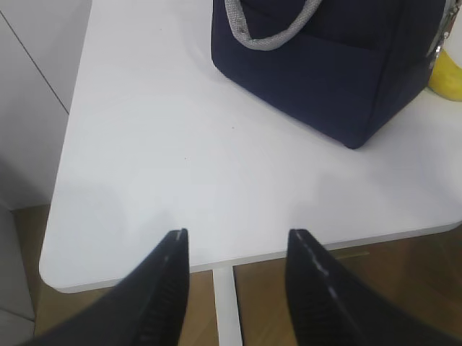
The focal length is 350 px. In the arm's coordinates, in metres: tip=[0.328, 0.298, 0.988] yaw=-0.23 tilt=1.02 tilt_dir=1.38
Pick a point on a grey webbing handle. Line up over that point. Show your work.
Grey webbing handle: at (234, 12)
Going straight down, the gripper lands at: (249, 339)
Gap right in the image ≈ -0.004 m
Gap up in the image ≈ 0.240 m
Image right, in the arm's axes = (cos(yaw), sin(yaw)) = (cos(-0.23), sin(-0.23)) = (0.974, -0.228)
Image up, in the arm's axes = (-sin(yaw), cos(yaw)) = (0.228, 0.974)
Move = gap right × image right + gap up × image up = -0.004 × (0.974, -0.228) + 0.240 × (0.228, 0.974) = (0.051, 0.235) m
Goal = tip + move = (0.328, 0.298) + (0.051, 0.235) = (0.379, 0.533) m
Distance to move = √(0.051² + 0.235²) = 0.240 m
Already lined up (within 0.02 m)? 0.240 ≥ 0.02, so no
